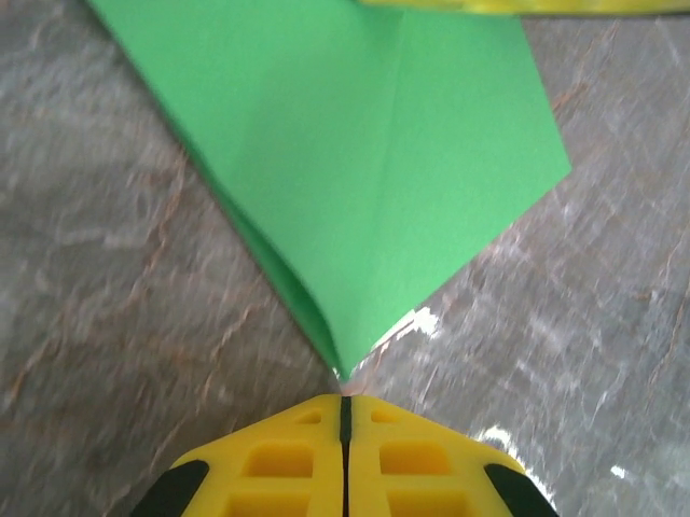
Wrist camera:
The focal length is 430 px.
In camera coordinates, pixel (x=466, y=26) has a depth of one hundred four millimetres.
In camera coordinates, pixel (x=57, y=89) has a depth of sixty-eight millimetres.
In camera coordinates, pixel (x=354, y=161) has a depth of ninety-two millimetres.
